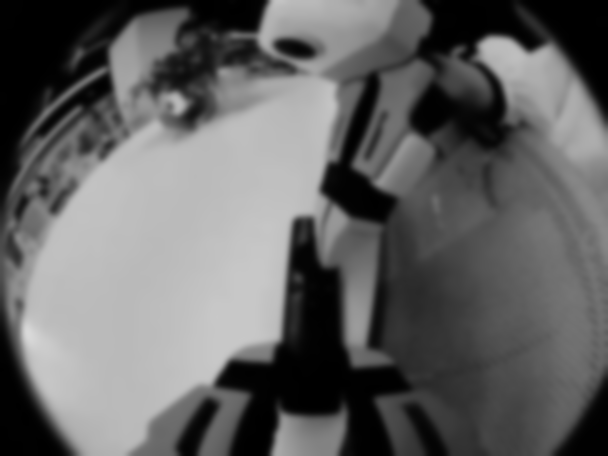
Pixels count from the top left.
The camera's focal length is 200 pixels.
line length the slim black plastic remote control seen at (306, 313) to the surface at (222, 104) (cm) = 60
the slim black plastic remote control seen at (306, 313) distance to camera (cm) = 12
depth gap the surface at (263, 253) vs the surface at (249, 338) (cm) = 4
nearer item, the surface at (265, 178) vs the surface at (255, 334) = surface at (255, 334)
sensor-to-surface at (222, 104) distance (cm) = 43
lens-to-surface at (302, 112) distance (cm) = 39
